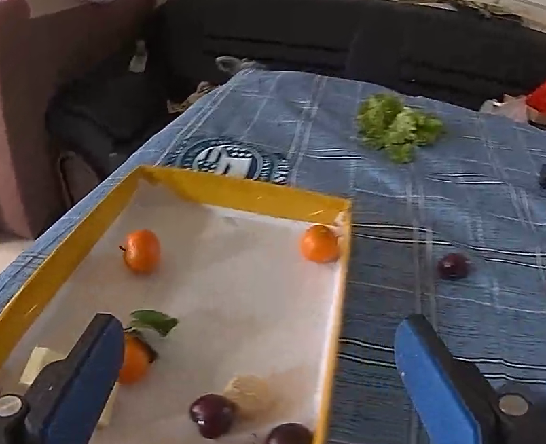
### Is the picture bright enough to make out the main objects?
Yes, the light is good enough to see the main objects, though the image is a little soft.

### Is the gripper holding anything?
No, the gripper's jaws are open and there is nothing held between them.

### I'd like the distance from the camera to the surface at (362,368). I need it in inches. Round it. Number only.
11

### Depth estimate for the loose plum at (453,267), please. I need it in inches. Round it. Number only.
14

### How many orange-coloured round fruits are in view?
There are three orange-coloured round fruits in view.

### Say how far the loose plum at (453,267) is from the spot at (500,360). I need it in inches. Round it. Number only.
4

